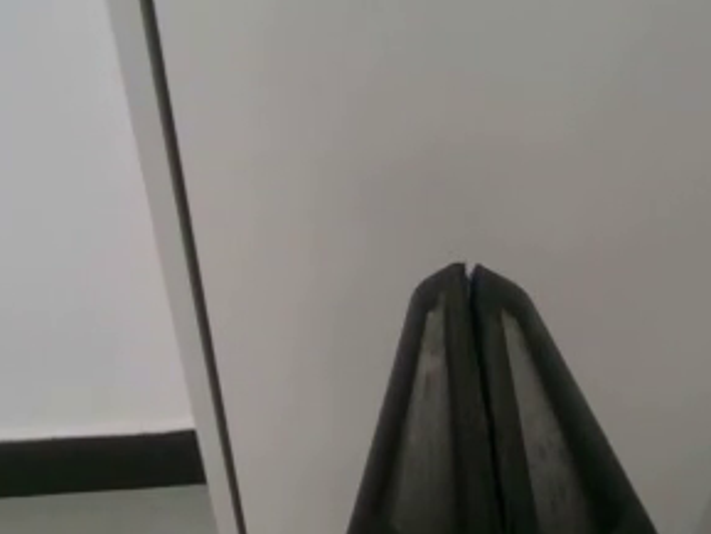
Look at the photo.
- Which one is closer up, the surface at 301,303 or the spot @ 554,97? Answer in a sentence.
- The spot @ 554,97 is closer.
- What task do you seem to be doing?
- Unclear; facing a pale flat panel.
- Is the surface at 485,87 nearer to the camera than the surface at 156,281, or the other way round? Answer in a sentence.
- Pretty sure it's the surface at 485,87.
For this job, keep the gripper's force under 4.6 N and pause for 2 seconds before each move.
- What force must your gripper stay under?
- Your gripper must stay under 4.6 N.
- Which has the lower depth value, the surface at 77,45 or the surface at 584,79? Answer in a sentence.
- That would be the surface at 584,79.
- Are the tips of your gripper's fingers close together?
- Yes, they are together.
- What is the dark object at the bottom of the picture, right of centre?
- Your gripper's fingers.
